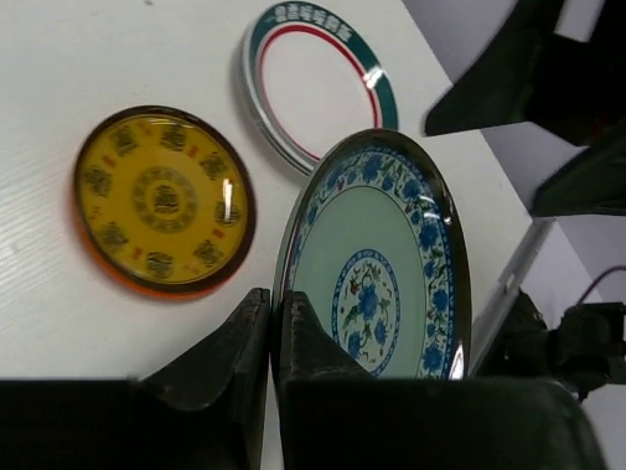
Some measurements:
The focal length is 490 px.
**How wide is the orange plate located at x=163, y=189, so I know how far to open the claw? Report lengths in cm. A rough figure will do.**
15

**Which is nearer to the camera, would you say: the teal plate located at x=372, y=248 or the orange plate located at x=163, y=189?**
teal plate

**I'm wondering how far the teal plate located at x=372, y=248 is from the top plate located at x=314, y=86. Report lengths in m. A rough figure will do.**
0.35

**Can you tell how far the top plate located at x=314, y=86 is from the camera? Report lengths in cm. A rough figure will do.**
51

